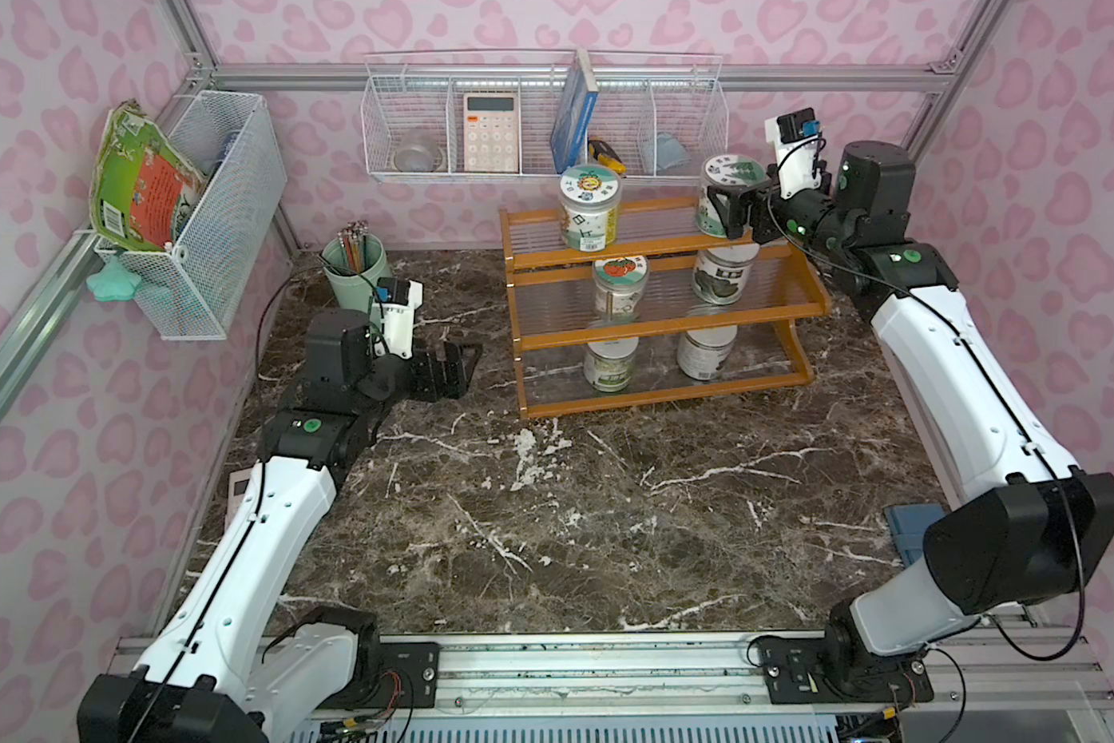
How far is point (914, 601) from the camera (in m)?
0.559
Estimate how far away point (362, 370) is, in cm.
60.8
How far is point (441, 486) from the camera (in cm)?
91.5
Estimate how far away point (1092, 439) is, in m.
0.769
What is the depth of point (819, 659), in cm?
75.0
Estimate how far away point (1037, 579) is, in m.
0.455
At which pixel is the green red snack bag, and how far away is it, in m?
(144, 192), 0.751 m
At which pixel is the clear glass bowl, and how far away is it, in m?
(415, 157), 0.972 m
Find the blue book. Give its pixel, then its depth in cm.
(578, 104), 87.3 cm
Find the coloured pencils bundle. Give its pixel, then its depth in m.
(353, 235), 1.008 m
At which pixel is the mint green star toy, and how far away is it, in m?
(113, 281), 0.637 m
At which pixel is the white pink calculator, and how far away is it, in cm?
(493, 141), 96.1 cm
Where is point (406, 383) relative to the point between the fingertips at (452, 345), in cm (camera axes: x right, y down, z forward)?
-3.4, 3.4, -10.9
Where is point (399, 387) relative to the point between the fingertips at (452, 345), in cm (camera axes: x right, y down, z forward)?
-4.0, 3.6, -12.0
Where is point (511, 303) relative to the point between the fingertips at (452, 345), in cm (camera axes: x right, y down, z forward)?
7.1, -5.3, 11.9
